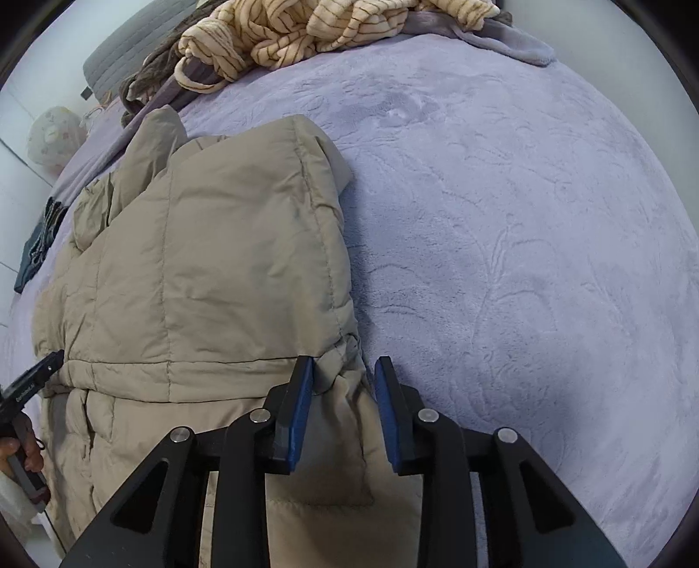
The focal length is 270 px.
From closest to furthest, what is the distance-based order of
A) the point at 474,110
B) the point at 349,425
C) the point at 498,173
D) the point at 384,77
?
the point at 349,425 < the point at 498,173 < the point at 474,110 < the point at 384,77

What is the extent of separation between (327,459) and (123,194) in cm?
30.0

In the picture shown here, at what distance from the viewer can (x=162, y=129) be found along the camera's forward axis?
0.19 metres

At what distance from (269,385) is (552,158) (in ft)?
0.81

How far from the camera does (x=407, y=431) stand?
7.1 centimetres

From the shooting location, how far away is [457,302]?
133mm

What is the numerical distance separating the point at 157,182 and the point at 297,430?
0.23 meters

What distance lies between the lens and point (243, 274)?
0.12 meters

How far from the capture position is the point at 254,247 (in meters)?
0.13

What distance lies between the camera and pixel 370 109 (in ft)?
0.66

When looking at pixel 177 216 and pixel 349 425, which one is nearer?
pixel 349 425

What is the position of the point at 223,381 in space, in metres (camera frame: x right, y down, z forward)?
(-0.057, 0.040, 0.115)

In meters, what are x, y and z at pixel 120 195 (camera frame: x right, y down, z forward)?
(-0.234, -0.108, 0.197)

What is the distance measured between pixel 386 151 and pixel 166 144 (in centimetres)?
21.6

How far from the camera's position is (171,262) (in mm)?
132

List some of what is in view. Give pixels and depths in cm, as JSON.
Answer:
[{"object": "jacket", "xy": [218, 261], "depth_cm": 12.5}]

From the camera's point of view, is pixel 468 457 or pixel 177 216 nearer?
pixel 468 457

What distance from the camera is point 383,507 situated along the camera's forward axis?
88mm
